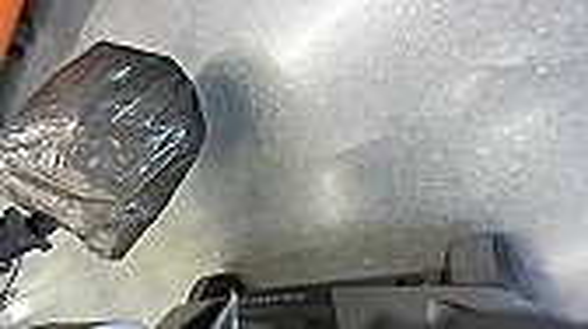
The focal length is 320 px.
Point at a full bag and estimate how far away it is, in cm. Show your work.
Location: (113, 141)
Edges: (50, 218), (156, 57)
Span in pixels = √((156 - 50)² + (218 - 57)²) = 193 px
Real span ≈ 30.7 cm
Depth = focal length × real span / span in pixels = 320 × 30.7 / 193 = 50.9 cm
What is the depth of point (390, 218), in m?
0.55
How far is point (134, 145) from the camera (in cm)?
48.1
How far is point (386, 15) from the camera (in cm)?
47.9
